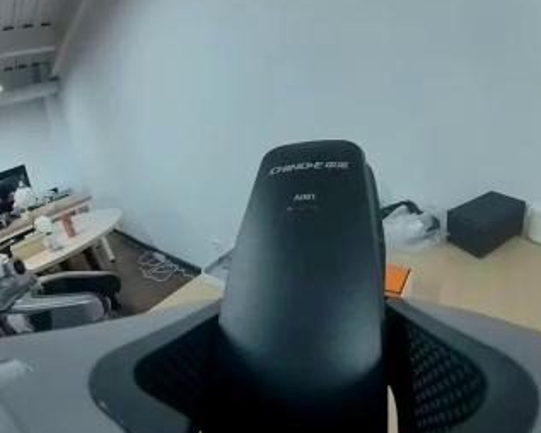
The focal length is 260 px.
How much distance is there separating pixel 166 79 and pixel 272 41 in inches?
32.23

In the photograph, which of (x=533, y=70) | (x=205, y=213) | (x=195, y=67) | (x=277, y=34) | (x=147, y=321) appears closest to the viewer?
(x=147, y=321)

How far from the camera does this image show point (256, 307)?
0.100 m

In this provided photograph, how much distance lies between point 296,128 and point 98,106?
213.4 cm

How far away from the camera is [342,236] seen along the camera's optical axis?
101 mm

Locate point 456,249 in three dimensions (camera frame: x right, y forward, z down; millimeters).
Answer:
(498, 593, 105)

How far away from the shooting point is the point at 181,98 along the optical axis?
1.378 meters

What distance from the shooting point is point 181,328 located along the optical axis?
0.089 meters

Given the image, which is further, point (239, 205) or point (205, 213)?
point (205, 213)

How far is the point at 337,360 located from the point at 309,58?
98.4 cm

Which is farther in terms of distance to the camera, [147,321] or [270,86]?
[270,86]

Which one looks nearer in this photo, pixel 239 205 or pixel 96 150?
pixel 239 205

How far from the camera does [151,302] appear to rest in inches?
94.77

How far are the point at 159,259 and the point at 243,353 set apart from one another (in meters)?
3.313

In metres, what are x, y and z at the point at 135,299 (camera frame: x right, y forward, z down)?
(-1.355, 2.499, 0.842)

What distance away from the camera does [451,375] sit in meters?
0.061

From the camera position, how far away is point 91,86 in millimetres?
2050

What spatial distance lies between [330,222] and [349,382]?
0.060 meters

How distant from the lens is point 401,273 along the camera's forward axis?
48.2 cm

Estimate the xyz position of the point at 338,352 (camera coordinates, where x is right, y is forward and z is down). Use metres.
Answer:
(0.022, 0.085, 0.048)

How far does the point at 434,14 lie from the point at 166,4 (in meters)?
1.377

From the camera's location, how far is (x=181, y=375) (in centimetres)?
8.4

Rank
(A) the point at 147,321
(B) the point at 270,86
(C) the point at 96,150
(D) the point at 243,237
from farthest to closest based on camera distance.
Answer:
(C) the point at 96,150 > (B) the point at 270,86 > (D) the point at 243,237 > (A) the point at 147,321
